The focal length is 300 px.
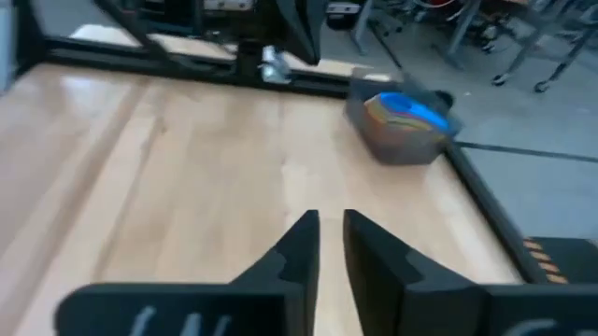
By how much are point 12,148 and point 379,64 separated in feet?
9.943

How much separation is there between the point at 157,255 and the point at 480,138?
100.65 inches

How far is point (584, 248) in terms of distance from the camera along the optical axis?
1.643m

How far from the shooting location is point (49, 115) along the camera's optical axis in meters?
0.429

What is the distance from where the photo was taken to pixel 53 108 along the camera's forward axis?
440 mm

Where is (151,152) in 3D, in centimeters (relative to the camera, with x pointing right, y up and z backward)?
(-20.5, 2.4, -41.5)

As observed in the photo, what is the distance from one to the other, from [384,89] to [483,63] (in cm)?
377.8

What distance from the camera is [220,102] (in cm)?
53.6

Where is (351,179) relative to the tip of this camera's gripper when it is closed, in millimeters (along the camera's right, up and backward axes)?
(67, 4, -344)

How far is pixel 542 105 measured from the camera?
2989mm

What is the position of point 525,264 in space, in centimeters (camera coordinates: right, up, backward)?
(28.5, -12.0, -37.8)

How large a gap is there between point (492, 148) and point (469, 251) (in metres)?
2.228

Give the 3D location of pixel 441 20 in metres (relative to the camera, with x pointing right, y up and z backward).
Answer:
(1.766, 1.875, -3.744)

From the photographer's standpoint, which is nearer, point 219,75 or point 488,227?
point 488,227

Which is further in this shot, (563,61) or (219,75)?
(563,61)

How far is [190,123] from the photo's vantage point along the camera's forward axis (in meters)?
0.476

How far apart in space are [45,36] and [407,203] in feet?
2.113

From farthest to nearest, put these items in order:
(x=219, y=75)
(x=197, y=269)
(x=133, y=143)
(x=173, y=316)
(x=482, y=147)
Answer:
1. (x=482, y=147)
2. (x=219, y=75)
3. (x=133, y=143)
4. (x=197, y=269)
5. (x=173, y=316)

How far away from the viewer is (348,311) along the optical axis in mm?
309

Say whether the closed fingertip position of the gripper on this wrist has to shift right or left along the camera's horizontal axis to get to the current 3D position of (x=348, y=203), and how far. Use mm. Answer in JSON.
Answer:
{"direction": "right", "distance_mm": 57}

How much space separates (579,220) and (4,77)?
2577mm

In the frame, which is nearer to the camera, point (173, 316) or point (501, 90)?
point (173, 316)

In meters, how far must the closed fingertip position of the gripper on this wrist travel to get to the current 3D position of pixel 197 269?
0.248

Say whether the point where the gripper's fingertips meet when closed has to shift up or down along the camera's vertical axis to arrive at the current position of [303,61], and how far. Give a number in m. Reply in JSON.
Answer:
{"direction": "up", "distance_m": 0.121}

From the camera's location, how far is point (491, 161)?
2.125 metres

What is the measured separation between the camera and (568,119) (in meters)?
2.848

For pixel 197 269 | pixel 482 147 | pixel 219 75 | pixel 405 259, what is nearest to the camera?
pixel 405 259
